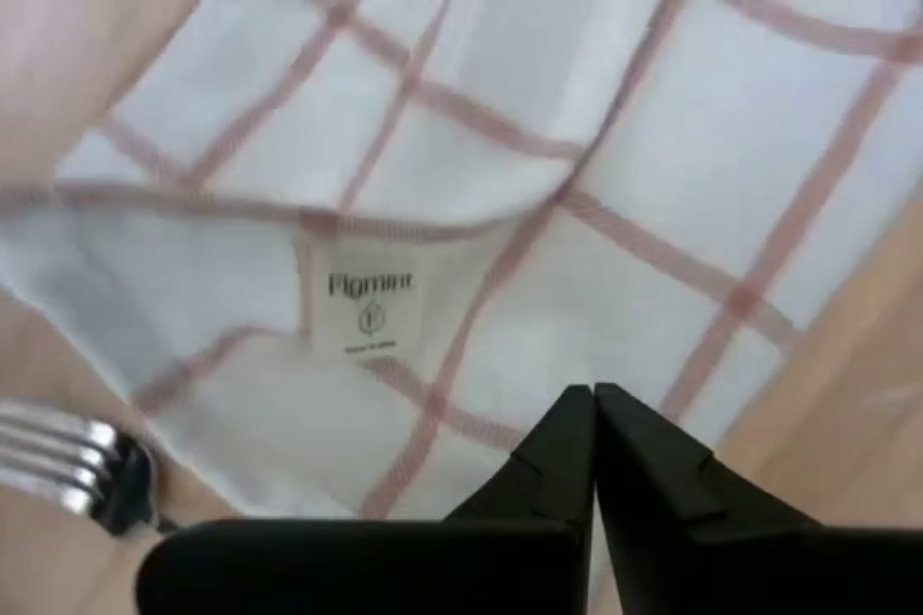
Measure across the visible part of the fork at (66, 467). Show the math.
Real span ≈ 2.7 cm
Edge pixels: (52, 501), (90, 417)
Apparent span = √((90 − 52)² + (501 − 417)²) = 92 px
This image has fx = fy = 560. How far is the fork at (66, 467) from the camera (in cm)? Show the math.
Depth = focal length × real span ÷ apparent span = 560 × 2.7 ÷ 92 = 16.4 cm
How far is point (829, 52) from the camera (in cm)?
13.5
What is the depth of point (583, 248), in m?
0.146
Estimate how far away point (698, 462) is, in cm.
7.1
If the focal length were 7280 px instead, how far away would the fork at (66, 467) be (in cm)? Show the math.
Depth = focal length × real span ÷ apparent span = 7280 × 2.7 ÷ 92 = 213.7 cm
